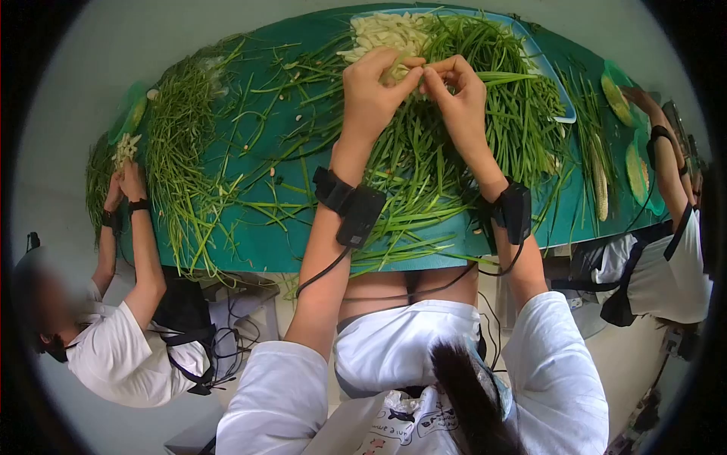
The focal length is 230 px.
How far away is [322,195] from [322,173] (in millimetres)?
27

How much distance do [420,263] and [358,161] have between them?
0.574 ft

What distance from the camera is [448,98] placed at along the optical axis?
220mm

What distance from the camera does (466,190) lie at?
0.332 metres

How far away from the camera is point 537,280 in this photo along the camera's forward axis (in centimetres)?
25.6

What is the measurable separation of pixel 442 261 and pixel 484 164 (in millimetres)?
155

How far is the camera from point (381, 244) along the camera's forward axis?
1.095 ft

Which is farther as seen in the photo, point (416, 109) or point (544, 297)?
point (416, 109)

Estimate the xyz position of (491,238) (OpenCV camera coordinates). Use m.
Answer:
(0.192, 0.025, 0.316)

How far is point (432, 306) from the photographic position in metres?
0.442

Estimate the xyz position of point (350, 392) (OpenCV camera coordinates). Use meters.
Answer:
(-0.027, 0.333, 0.365)

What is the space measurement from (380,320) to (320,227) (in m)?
0.260

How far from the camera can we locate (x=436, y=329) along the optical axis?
41.3cm

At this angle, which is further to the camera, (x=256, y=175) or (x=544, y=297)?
(x=256, y=175)

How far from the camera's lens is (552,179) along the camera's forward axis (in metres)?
0.296

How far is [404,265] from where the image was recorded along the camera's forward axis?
0.334 meters

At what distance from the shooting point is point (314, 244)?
0.287m

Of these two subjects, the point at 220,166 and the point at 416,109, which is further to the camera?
the point at 220,166

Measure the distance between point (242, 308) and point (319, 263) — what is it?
2.445ft

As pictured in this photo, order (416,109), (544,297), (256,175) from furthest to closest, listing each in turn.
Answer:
(256,175) → (416,109) → (544,297)

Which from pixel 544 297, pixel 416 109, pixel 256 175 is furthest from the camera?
pixel 256 175

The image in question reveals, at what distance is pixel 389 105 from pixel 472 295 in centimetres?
42.3

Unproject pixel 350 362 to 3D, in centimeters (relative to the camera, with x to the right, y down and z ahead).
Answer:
(-2.9, 27.7, 39.9)
